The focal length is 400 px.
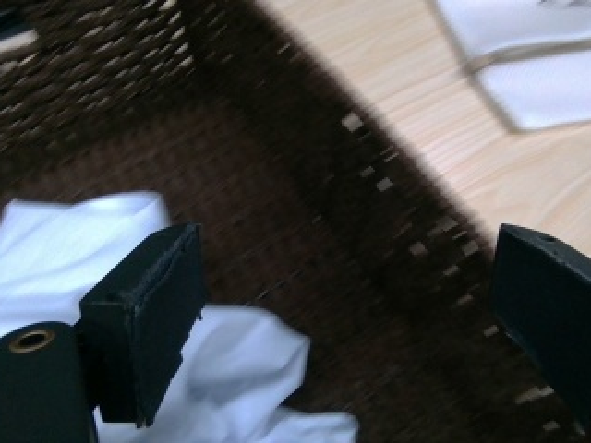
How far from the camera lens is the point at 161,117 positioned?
300 millimetres

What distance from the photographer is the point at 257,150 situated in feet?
0.935

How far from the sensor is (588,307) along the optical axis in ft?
0.223

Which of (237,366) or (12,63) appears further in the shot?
(12,63)

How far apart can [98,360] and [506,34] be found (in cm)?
40.0

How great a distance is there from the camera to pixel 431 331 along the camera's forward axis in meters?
0.201

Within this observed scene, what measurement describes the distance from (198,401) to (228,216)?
119mm

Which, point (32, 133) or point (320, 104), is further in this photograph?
point (32, 133)

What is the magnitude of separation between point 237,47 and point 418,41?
0.204m

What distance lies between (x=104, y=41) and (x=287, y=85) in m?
0.147

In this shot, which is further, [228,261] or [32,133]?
[32,133]

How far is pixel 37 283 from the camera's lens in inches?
7.13

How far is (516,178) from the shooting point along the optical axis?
11.31 inches

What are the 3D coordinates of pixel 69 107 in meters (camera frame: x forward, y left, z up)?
(0.284, 0.157, 0.079)

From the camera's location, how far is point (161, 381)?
77 mm

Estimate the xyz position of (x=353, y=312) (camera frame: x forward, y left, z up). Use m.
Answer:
(0.234, -0.034, -0.054)

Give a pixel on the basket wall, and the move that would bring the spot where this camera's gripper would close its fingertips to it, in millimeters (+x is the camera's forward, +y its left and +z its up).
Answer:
(364,242), offset (102, -23, -4)

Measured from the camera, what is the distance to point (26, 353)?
0.062 meters
